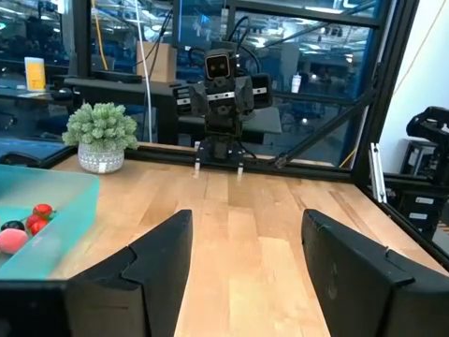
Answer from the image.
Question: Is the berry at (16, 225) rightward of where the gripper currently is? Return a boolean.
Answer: False

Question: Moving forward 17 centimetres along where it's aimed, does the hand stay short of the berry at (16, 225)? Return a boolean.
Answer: True

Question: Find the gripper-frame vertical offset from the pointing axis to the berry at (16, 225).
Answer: Down 14.3 centimetres

